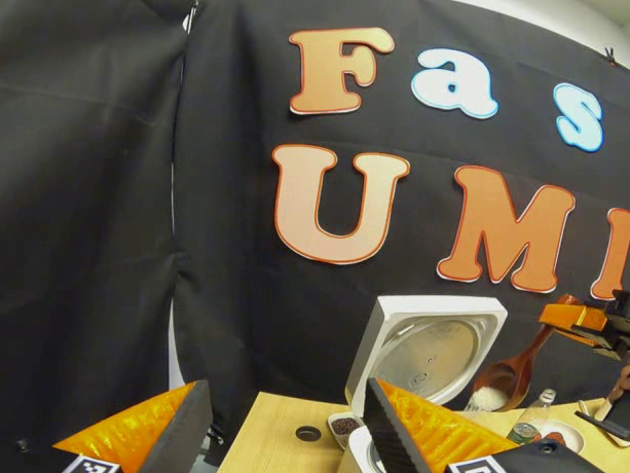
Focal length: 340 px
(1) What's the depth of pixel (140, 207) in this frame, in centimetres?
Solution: I'd say 72 cm.
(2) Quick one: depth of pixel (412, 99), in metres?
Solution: The camera is 0.76 m from pixel (412, 99).
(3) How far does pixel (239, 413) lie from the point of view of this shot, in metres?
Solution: It's roughly 0.96 m from the lens.
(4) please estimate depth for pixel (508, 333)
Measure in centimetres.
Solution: 75 cm from the camera.
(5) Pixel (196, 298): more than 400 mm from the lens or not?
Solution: Yes
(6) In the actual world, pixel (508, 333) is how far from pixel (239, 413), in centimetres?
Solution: I get 91 cm.
